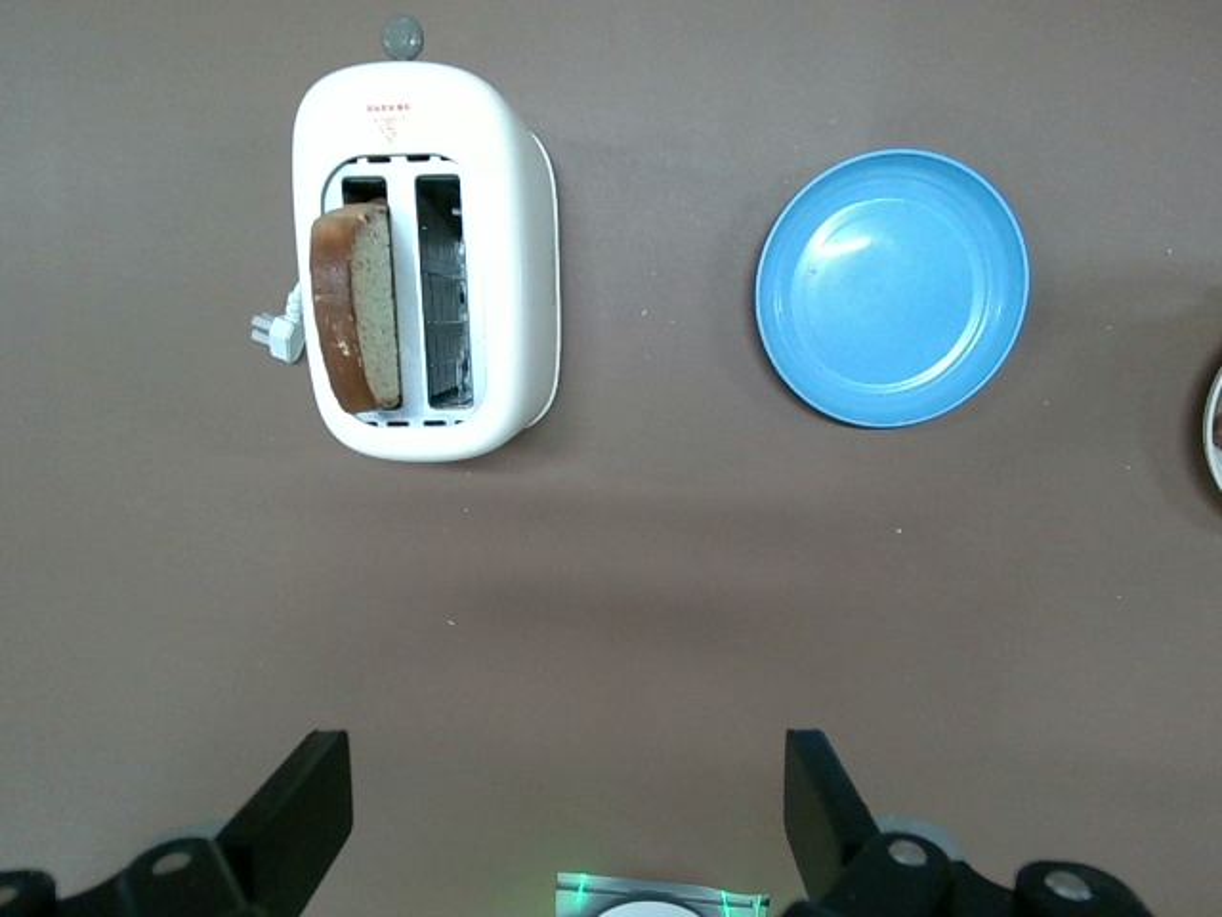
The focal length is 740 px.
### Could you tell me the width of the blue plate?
I'd say 197 millimeters.

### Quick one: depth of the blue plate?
550 millimeters.

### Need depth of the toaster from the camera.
Roughly 409 millimeters.

